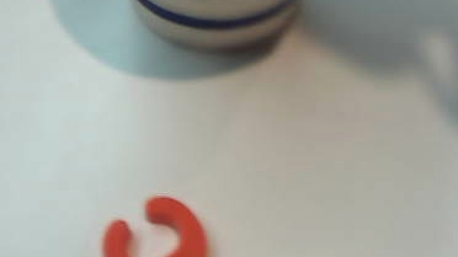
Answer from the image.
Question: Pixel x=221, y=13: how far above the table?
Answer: 20 mm.

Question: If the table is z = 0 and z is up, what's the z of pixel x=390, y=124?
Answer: 0 mm.

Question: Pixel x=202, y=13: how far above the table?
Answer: 20 mm.

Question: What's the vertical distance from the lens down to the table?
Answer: 130 mm.

